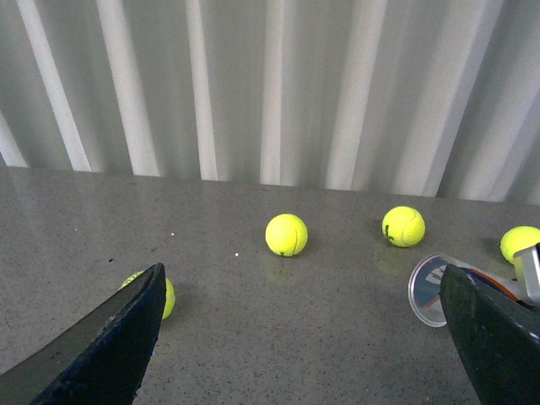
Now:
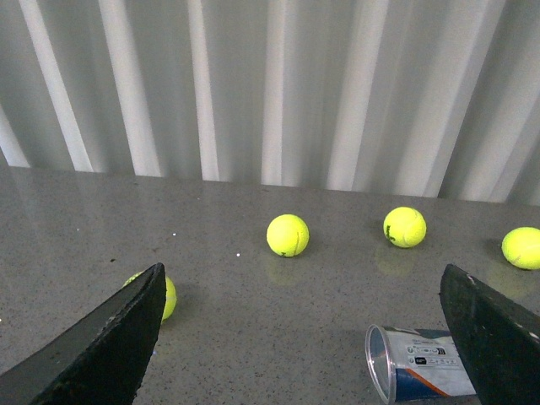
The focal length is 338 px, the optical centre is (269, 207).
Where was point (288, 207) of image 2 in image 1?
[287, 207]
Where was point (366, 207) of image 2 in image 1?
[365, 207]
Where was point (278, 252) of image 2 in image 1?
[276, 252]
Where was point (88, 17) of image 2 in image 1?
[85, 16]
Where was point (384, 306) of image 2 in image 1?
[383, 306]
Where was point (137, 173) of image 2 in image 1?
[135, 173]
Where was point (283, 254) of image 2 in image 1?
[282, 254]
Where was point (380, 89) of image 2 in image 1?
[378, 87]
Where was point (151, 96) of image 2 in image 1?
[149, 96]
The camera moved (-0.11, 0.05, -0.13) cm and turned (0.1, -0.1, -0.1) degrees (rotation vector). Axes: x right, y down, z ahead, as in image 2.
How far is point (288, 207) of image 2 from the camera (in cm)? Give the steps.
Match in image 1: (287, 207)
Lens distortion: small
With the camera's turn undone = (287, 207) rotated by (-0.1, 0.1, 0.1) degrees = (288, 208)
Disparity in y = 208 - 207 = 1 px, too small to triangulate
Estimated depth ≈ 68.2 cm
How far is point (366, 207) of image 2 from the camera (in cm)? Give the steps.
Match in image 1: (365, 207)
Lens distortion: small
With the camera's turn undone = (365, 207) rotated by (-0.1, 0.1, 0.1) degrees = (366, 208)
Disparity in y = 208 - 207 = 1 px, too small to triangulate
Estimated depth ≈ 69.8 cm
